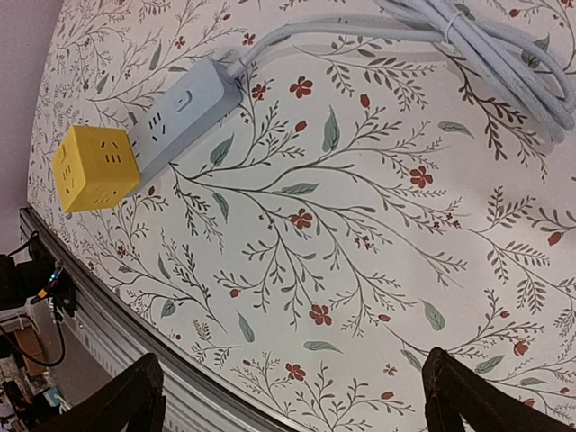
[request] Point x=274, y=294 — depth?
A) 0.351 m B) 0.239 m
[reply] B
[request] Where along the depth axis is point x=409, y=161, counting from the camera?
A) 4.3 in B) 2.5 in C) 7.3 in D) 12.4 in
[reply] C
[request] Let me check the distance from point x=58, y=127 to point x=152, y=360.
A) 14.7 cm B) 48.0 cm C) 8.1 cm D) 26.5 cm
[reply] B
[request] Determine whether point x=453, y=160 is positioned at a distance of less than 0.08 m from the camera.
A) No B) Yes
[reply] A
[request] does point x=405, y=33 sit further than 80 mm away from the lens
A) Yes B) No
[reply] A
